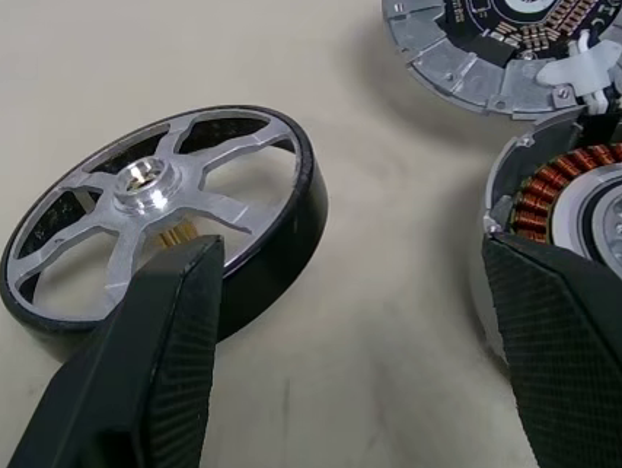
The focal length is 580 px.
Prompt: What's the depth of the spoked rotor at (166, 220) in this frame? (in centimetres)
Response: I'd estimate 13.6 cm.

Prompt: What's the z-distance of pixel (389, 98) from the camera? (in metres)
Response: Close to 0.194 m.

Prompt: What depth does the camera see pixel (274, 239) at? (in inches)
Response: It's 4.6 in away.

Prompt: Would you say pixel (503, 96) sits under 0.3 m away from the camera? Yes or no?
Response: yes

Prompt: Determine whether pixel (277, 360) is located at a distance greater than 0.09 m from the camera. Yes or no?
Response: yes

